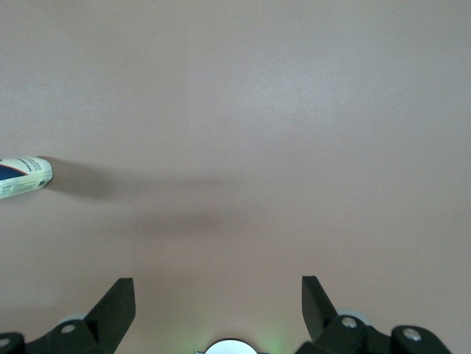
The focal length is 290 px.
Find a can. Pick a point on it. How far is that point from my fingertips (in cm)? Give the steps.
Where the fingertips would meet: at (218, 282), depth ≈ 16.4 cm
Can: at (25, 173), depth ≈ 55.3 cm
Ahead = object depth - fingertip depth = 55.3 - 16.4 = 38.9 cm
Right of the fingertips ≈ -40.5 cm
Down from the fingertips ≈ -6.9 cm
Straight-line distance = √(ahead² + right² + down²) = √(38.9² + (-40.5)² + (-6.9)²) = 56.6 cm
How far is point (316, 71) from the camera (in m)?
0.587
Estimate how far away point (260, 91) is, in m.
0.597
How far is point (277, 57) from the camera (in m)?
0.584
